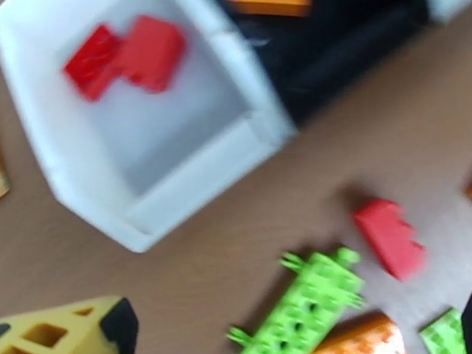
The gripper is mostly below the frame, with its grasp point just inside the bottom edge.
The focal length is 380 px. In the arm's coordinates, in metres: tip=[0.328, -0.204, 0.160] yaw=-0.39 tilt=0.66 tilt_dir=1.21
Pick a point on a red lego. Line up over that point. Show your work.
Red lego: pixel (389, 236)
Where the gripper would land: (297, 258)
Error right in the picture: about 0.053 m
Error up in the picture: about 0.015 m
Picture right, in the arm's axes = (cos(yaw), sin(yaw)) = (cos(-0.39), sin(-0.39)) = (0.925, -0.380)
Picture up, in the arm's axes = (-sin(yaw), cos(yaw)) = (0.380, 0.925)
Move = error right * picture right + error up * picture up = 0.053 * (0.925, -0.380) + 0.015 * (0.380, 0.925) = (0.055, -0.006) m
Target = tip + move = (0.328, -0.204) + (0.055, -0.006) = (0.383, -0.210) m
Length of the move = sqrt(0.055^2 + (-0.006)^2) = 0.055 m
Lined up before moving (within 0.02 m)? 0.055 >= 0.02, so no
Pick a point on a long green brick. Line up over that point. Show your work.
Long green brick: pixel (323, 288)
Where the gripper would land: (297, 258)
Error right in the picture: about 0.016 m
Error up in the picture: about -0.017 m
Picture right, in the arm's axes = (cos(yaw), sin(yaw)) = (cos(-0.39), sin(-0.39)) = (0.925, -0.380)
Picture up, in the arm's axes = (-sin(yaw), cos(yaw)) = (0.380, 0.925)
Move = error right * picture right + error up * picture up = 0.016 * (0.925, -0.380) + (-0.017) * (0.380, 0.925) = (0.008, -0.022) m
Target = tip + move = (0.328, -0.204) + (0.008, -0.022) = (0.336, -0.226) m
Length of the move = sqrt(0.008^2 + (-0.022)^2) = 0.023 m
Lined up before moving (within 0.02 m)? 0.023 >= 0.02, so no
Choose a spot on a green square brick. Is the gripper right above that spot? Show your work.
Green square brick: pixel (442, 338)
Where the gripper would land: (297, 258)
Error right in the picture: about 0.101 m
Error up in the picture: about -0.063 m
Picture right, in the arm's axes = (cos(yaw), sin(yaw)) = (cos(-0.39), sin(-0.39)) = (0.925, -0.380)
Picture up, in the arm's axes = (-sin(yaw), cos(yaw)) = (0.380, 0.925)
Move = error right * picture right + error up * picture up = 0.101 * (0.925, -0.380) + (-0.063) * (0.380, 0.925) = (0.069, -0.097) m
Target = tip + move = (0.328, -0.204) + (0.069, -0.097) = (0.397, -0.301) m
Length of the move = sqrt(0.069^2 + (-0.097)^2) = 0.119 m
Lined up (within 0.02 m)? 0.119 >= 0.02, so no
